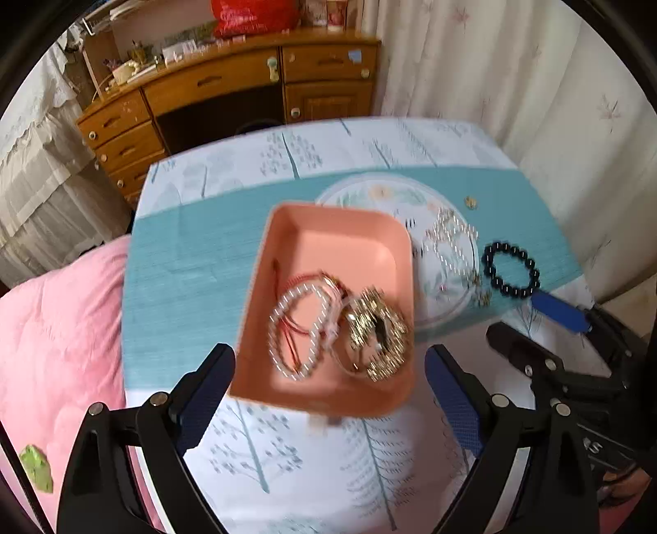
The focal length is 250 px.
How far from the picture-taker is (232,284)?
241mm

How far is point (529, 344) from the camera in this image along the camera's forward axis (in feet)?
0.33

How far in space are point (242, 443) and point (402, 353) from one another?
0.514 ft

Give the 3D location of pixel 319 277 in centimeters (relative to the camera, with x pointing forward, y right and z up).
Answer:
(23.5, -0.7, 0.1)

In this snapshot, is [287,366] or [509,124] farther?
[509,124]

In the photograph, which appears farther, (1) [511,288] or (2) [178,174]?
(2) [178,174]

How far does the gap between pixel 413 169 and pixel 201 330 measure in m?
0.34

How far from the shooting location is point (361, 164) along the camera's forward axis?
1.045 ft

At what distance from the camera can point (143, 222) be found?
0.28 metres

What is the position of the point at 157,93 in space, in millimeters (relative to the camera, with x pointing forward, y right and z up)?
(542, -582, 636)

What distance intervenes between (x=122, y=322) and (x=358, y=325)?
0.26 m

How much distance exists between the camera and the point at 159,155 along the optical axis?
0.77 m

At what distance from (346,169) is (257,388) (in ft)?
0.91

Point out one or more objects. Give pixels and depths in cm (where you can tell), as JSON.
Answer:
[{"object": "pink tray", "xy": [349, 234], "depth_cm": 26.0}, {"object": "curtain", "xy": [534, 90]}, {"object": "pearl necklace", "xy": [450, 242]}, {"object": "wooden desk", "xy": [230, 90], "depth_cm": 64.4}, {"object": "pearl bracelet", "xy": [294, 329]}, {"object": "black bead bracelet", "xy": [511, 269]}]

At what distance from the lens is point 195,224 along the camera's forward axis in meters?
0.27

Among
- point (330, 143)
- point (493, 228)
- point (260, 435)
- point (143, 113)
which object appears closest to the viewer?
point (260, 435)

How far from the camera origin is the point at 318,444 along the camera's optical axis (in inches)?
7.12

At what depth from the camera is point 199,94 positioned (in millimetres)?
616
